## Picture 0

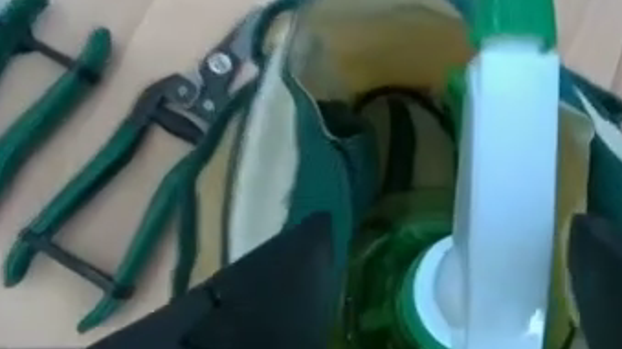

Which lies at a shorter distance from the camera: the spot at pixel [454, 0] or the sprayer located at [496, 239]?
sprayer located at [496, 239]

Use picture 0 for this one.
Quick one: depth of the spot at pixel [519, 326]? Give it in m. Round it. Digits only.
0.10

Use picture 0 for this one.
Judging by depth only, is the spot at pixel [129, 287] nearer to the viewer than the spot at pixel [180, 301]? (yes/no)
No.

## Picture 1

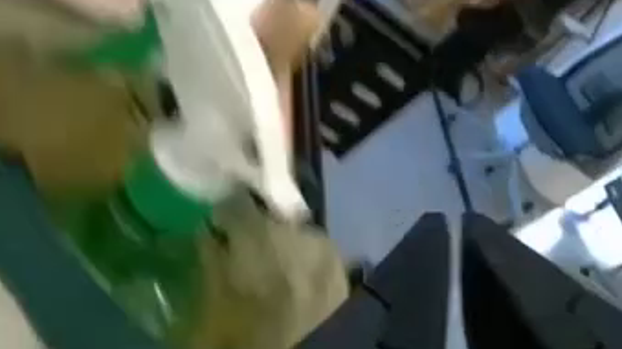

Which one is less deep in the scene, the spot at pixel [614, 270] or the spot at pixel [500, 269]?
spot at pixel [500, 269]

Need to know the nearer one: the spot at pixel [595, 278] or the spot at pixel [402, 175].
spot at pixel [402, 175]

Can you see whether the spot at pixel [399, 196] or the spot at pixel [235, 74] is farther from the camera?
spot at pixel [399, 196]

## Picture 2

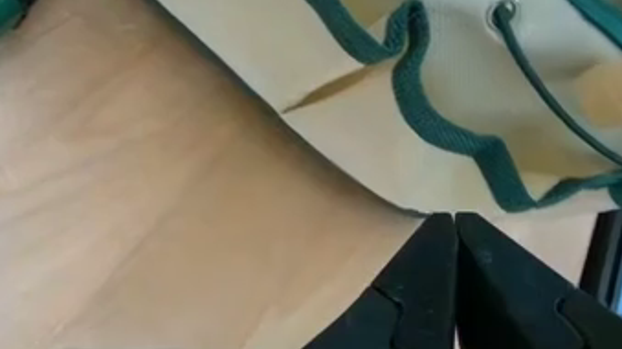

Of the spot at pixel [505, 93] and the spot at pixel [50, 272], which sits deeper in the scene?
spot at pixel [50, 272]

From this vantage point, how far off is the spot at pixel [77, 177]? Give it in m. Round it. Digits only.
0.19

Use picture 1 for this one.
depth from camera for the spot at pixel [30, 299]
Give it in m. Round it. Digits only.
0.21

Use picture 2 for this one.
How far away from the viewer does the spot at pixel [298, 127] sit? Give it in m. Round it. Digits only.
0.20

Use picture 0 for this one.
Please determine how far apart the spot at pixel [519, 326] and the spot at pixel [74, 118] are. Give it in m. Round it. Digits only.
0.25

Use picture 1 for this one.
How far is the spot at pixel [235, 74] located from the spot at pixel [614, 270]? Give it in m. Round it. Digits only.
3.34

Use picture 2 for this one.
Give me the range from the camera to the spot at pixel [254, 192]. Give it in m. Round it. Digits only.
0.22

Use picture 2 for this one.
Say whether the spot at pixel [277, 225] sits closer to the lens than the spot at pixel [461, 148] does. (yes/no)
No.

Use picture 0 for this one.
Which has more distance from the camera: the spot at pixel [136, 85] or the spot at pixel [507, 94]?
spot at pixel [136, 85]

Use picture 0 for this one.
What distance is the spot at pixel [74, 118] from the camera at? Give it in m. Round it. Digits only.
0.30

